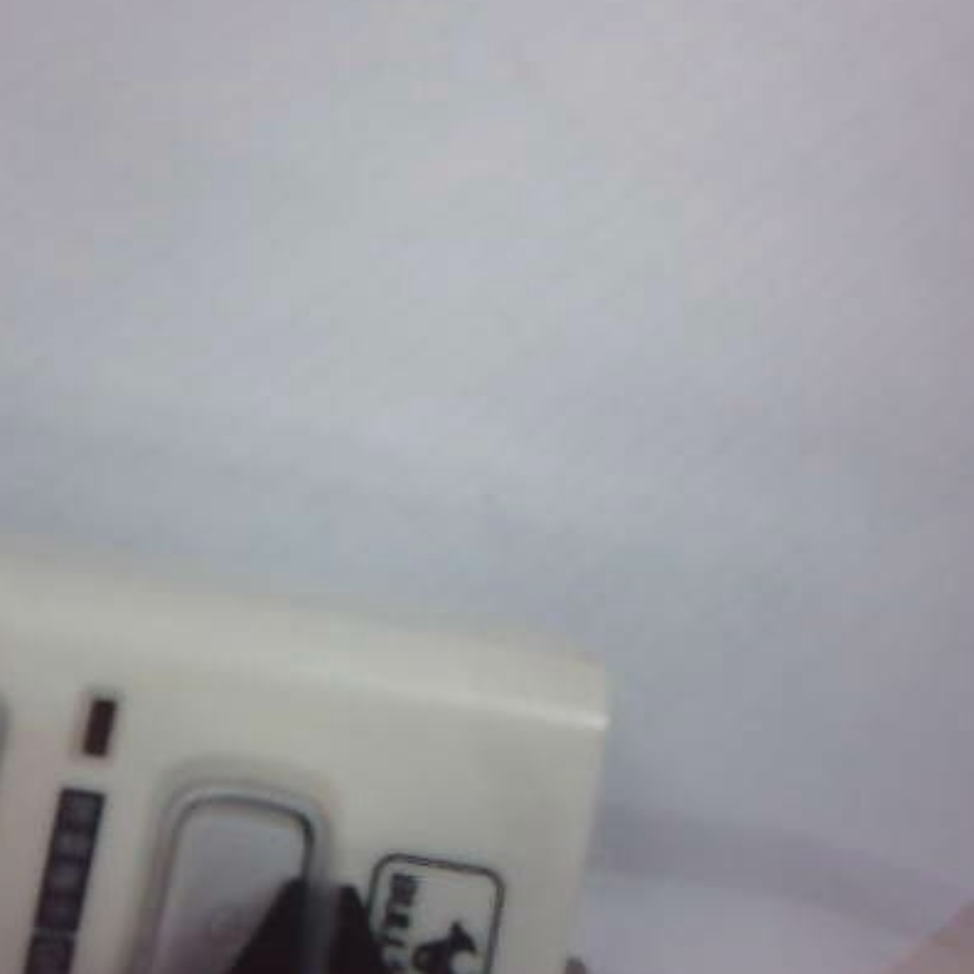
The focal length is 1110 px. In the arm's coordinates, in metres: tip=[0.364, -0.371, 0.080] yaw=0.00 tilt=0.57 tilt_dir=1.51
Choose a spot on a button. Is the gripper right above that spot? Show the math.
Button: at (242, 847)
Going straight down, the gripper lands at: (325, 874)
Gap right in the picture ≈ -0.008 m
Gap up in the picture ≈ 0.003 m
Picture right, in the arm's axes = (cos(yaw), sin(yaw)) = (cos(0.00), sin(0.00)) = (1.000, 0.000)
Picture up, in the arm's axes = (-sin(yaw), cos(yaw)) = (0.000, 1.000)
Move = gap right · picture right + gap up · picture up = -0.008 · (1.000, 0.000) + 0.003 · (0.000, 1.000) = (-0.008, 0.003) m
Goal = tip + move = (0.364, -0.371) + (-0.008, 0.003) = (0.356, -0.368) m
Distance to move = √((-0.008)² + 0.003²) = 0.009 m
Lined up (within 0.02 m)? 0.009 < 0.02, so yes
